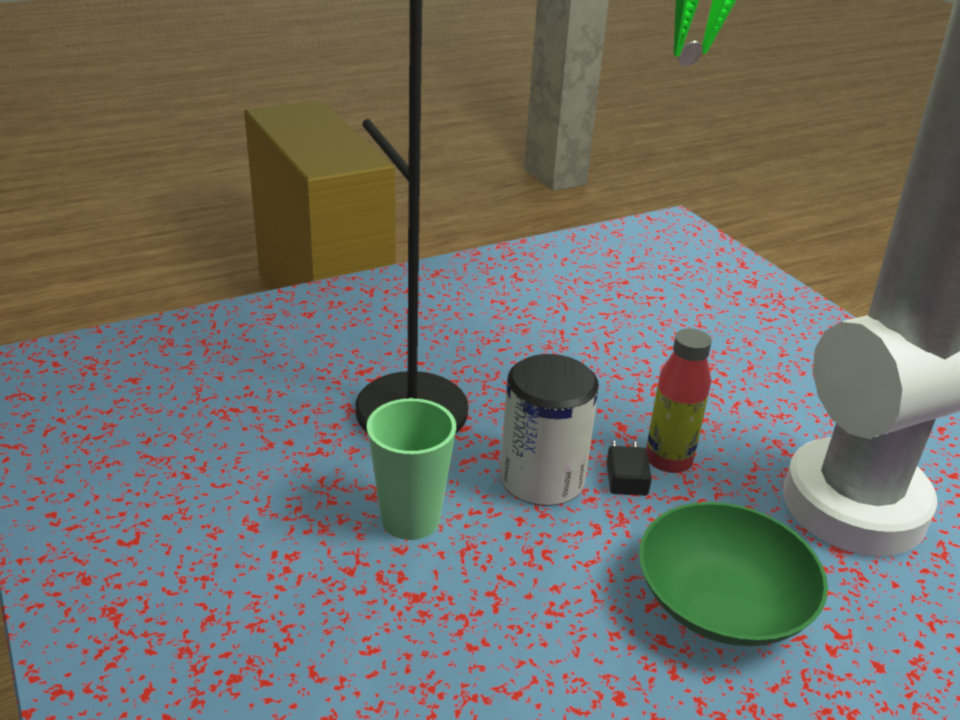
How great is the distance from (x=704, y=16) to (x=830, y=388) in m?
4.509

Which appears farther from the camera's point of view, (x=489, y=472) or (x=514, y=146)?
(x=514, y=146)

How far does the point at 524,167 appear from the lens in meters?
3.086

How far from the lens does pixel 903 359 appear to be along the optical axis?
26.95 inches

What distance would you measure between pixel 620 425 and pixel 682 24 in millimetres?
371

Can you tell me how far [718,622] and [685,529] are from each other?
8.1 cm

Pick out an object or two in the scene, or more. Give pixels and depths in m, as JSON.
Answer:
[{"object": "coin", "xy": [690, 53], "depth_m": 0.902}, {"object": "bottle", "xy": [680, 403], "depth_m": 0.809}]

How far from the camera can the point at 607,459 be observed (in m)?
0.848

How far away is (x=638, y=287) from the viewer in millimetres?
1125

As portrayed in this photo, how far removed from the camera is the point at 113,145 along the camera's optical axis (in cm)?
310.5

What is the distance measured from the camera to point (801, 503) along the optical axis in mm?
793

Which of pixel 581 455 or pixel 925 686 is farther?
pixel 581 455

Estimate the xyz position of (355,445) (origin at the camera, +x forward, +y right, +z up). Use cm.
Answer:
(86.2, -11.2, -7.7)

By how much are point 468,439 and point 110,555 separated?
316mm

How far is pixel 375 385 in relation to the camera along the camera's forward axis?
0.915 meters

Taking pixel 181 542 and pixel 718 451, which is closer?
pixel 181 542

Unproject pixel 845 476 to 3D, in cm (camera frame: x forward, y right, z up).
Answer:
(77.4, 29.5, -9.4)

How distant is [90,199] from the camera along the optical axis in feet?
9.092
